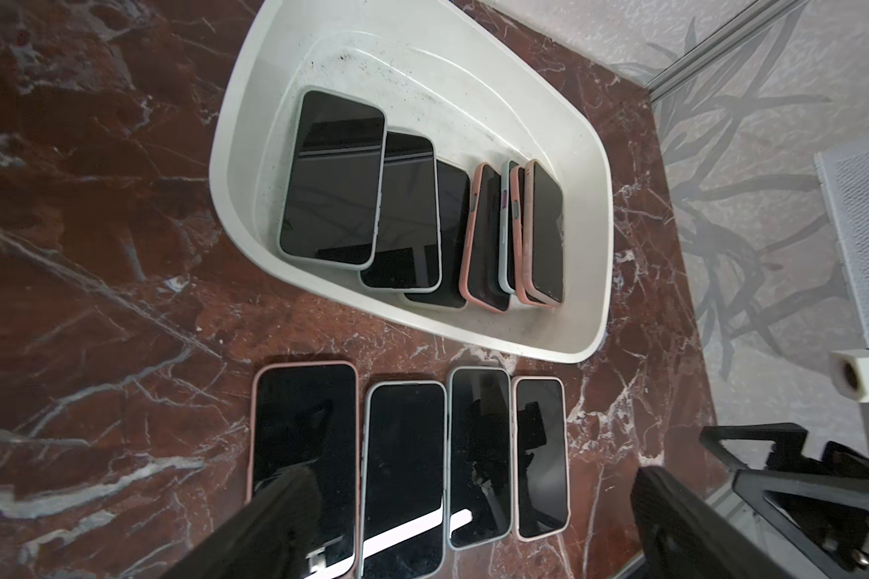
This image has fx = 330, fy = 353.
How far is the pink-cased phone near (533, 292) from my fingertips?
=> 10.6in
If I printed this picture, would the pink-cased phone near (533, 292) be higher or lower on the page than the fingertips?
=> higher
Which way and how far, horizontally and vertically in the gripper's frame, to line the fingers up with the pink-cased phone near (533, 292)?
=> 2.5in to the right, 2.7in down
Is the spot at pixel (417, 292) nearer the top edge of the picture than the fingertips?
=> yes
